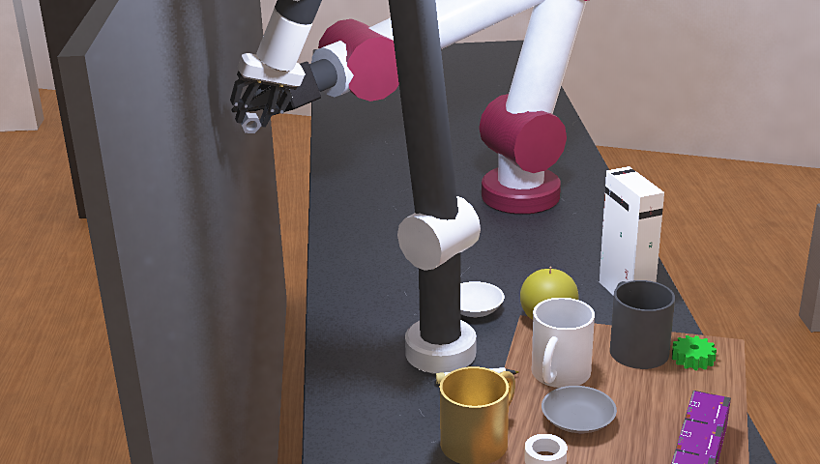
depth to the mug located at (x=475, y=424): 1.23m
depth to the box located at (x=629, y=228): 1.50m
the bowl located at (x=480, y=299) depth from viewpoint: 1.57m
the spot at (x=274, y=16) depth from viewpoint: 1.45m
distance from camera to the spot at (x=144, y=211): 1.01m
the spot at (x=289, y=300) distance from lens: 2.96m
depth reading for the spot at (x=632, y=189): 1.47m
estimated depth of the spot at (x=65, y=362): 2.72m
